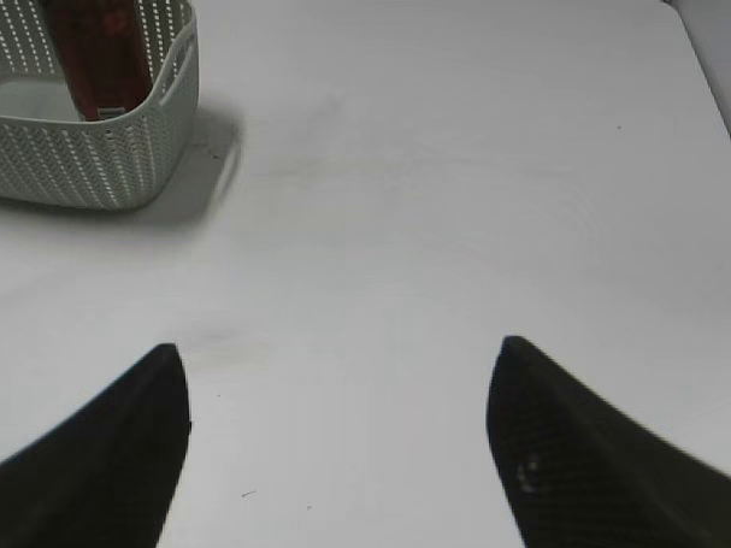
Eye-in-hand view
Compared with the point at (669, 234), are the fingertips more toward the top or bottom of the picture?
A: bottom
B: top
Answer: A
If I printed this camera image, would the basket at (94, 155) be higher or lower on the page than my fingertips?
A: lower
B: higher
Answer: B
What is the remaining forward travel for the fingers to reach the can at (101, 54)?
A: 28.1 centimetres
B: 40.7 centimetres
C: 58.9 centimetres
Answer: A
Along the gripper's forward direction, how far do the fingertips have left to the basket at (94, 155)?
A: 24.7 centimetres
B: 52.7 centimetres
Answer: A
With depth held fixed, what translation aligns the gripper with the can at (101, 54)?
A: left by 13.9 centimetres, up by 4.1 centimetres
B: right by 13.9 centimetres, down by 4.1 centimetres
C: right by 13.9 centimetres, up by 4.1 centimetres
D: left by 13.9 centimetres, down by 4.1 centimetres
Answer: A
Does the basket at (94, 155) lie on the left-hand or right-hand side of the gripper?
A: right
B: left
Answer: B
